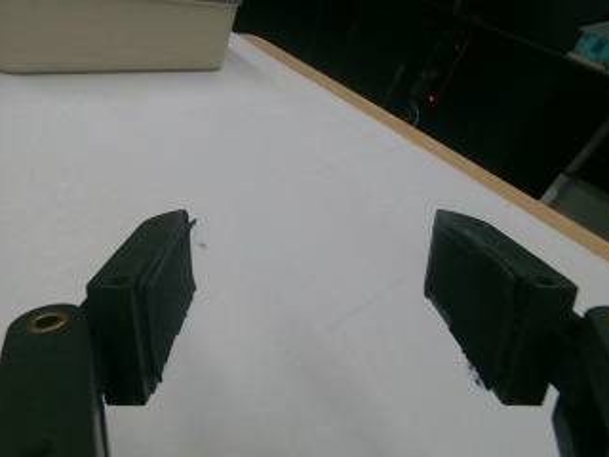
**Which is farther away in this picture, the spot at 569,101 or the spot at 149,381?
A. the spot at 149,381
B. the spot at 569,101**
B

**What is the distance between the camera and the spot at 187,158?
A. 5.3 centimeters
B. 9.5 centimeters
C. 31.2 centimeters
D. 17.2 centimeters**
C

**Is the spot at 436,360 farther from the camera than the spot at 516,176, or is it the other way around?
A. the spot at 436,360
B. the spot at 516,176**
B

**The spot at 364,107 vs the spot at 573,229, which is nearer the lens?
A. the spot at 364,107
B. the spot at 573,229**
B

